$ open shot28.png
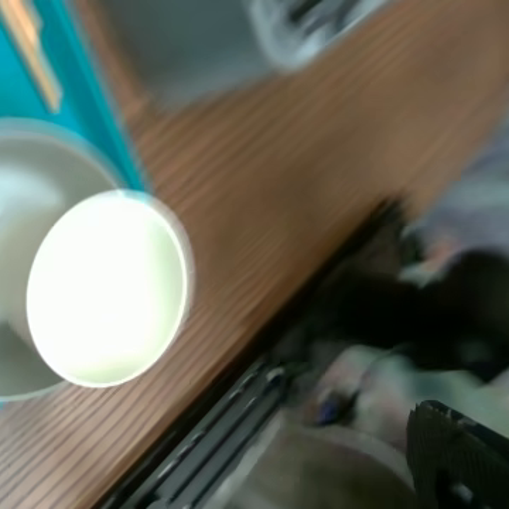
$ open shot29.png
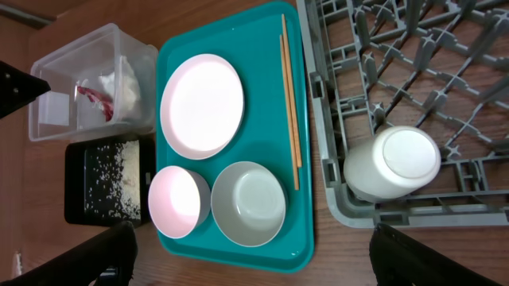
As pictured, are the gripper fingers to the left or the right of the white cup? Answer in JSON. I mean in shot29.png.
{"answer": "left"}
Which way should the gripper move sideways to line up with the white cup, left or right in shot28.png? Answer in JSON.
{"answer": "left"}
